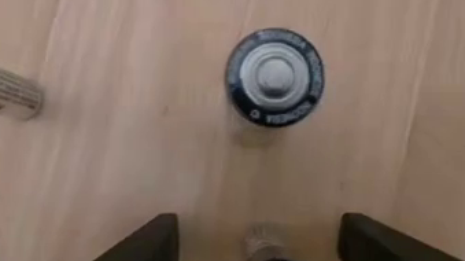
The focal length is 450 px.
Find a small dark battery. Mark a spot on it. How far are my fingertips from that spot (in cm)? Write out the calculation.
Where the fingertips would meet: pixel (265, 237), depth ≈ 11.0 cm
Small dark battery: pixel (273, 65), depth ≈ 6.2 cm
Ahead = object depth − fingertip depth = 6.2 − 11.0 = -4.8 cm
Right of the fingertips ≈ -0.3 cm
Down from the fingertips ≈ -3.2 cm
Total distance = √(ahead² + right² + down²) = √((-4.8)² + (-0.3)² + (-3.2)²) = 5.8 cm
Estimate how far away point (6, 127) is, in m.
0.115
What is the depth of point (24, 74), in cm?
11.6
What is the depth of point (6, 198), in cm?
11.5
